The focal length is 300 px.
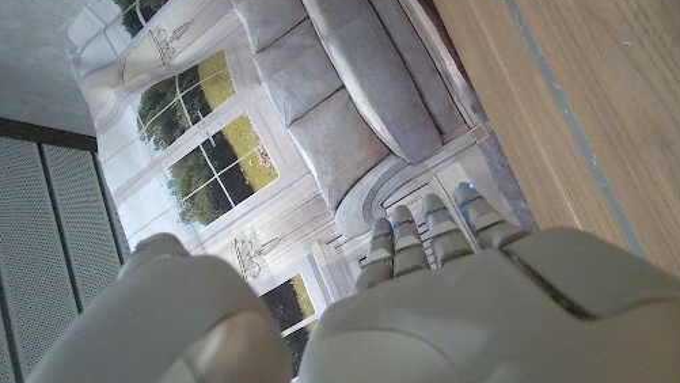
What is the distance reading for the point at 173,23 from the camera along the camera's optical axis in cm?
81.2

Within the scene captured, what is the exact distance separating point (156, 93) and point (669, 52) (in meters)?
0.875

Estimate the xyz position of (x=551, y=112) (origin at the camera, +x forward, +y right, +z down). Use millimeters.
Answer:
(306, 227, -78)

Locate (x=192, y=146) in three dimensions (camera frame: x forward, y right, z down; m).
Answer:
(0.711, -0.330, -0.094)

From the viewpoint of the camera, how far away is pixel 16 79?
3.958ft

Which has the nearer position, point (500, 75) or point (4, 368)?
point (500, 75)

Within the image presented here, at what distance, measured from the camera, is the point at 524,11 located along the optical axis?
0.284m

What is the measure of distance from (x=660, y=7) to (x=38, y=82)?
1.731m

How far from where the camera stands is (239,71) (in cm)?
69.8

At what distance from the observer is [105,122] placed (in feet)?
2.747

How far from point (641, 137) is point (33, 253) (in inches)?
67.63

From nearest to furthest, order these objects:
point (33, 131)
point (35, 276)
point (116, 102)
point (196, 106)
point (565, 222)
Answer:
point (565, 222) → point (196, 106) → point (116, 102) → point (35, 276) → point (33, 131)

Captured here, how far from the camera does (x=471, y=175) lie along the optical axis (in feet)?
1.781

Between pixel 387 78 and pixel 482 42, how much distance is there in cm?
20.7

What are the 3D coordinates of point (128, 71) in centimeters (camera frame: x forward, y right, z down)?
(83.1, -54.4, -28.6)

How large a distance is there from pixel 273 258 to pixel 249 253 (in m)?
0.063

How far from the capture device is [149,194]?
746 mm

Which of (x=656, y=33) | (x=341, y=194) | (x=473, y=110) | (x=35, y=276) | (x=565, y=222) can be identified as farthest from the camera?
(x=35, y=276)

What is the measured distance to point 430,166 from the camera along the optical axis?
0.567m

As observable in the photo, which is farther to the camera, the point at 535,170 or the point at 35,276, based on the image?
the point at 35,276

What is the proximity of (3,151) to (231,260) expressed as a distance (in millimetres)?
1260

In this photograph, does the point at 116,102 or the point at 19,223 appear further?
the point at 19,223

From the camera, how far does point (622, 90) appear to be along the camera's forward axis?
0.648 feet
